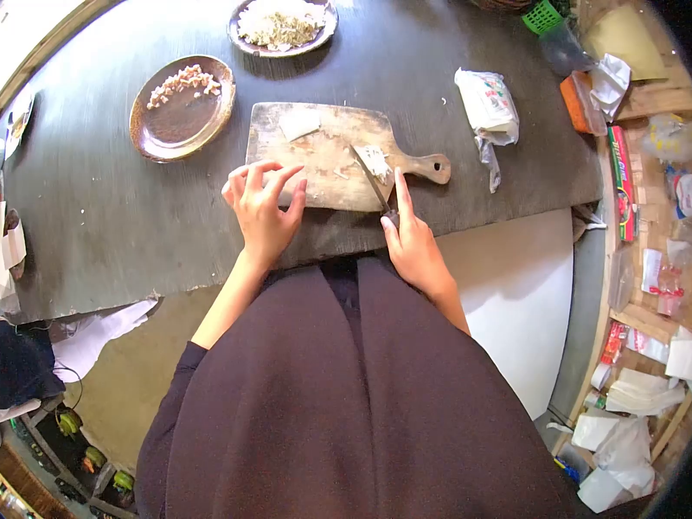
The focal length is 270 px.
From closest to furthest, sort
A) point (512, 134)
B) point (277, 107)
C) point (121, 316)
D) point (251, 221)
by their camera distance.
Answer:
point (251, 221) < point (277, 107) < point (512, 134) < point (121, 316)

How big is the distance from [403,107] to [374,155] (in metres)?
0.111

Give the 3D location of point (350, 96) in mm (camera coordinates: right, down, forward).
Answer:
(11, -260, 370)

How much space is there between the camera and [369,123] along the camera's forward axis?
0.367m

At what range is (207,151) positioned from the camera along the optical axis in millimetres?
350

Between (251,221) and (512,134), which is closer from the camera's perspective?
(251,221)

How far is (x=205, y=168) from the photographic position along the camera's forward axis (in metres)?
0.355

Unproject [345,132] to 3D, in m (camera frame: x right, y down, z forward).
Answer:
(0.002, -0.188, 0.365)

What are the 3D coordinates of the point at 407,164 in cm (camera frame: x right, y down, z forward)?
(9.6, -14.4, 38.5)

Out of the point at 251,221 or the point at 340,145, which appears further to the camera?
the point at 340,145

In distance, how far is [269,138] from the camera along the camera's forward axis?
0.351 meters

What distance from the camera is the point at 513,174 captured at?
0.432 meters

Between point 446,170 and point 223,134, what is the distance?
357 mm

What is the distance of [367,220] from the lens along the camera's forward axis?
40.8 centimetres

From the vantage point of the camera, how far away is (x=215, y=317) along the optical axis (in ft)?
1.088

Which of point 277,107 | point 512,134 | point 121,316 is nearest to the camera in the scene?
point 277,107

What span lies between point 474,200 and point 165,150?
0.515 meters

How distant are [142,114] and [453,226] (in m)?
0.566

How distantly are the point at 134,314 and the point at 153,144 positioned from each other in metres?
1.091

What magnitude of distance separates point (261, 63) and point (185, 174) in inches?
8.84

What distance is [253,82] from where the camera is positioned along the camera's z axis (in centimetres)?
34.5

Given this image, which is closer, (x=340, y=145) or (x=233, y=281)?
(x=233, y=281)

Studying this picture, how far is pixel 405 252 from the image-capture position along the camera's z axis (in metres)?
0.329
